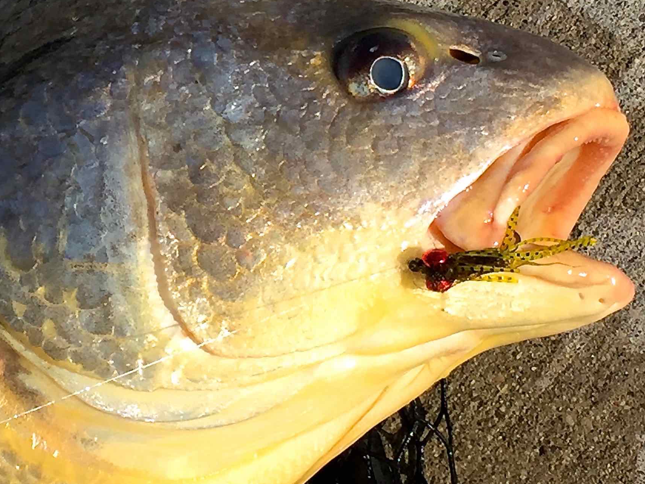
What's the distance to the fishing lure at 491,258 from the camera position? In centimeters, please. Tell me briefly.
In camera coordinates, the fishing lure at 491,258 has a depth of 24.5 cm.

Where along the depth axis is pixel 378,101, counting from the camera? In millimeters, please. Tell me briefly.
Along the camera's viewing axis, pixel 378,101 is 254 mm out.

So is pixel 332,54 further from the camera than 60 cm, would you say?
no

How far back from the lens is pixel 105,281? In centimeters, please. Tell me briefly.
Pixel 105,281 lies at roughly 25.3 cm from the camera.

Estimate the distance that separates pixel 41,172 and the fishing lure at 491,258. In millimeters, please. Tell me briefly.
A string stretched from pixel 41,172 to the fishing lure at 491,258 would measure 103 mm.

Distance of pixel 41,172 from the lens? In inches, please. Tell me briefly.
The camera is separated from pixel 41,172 by 10.2 in.

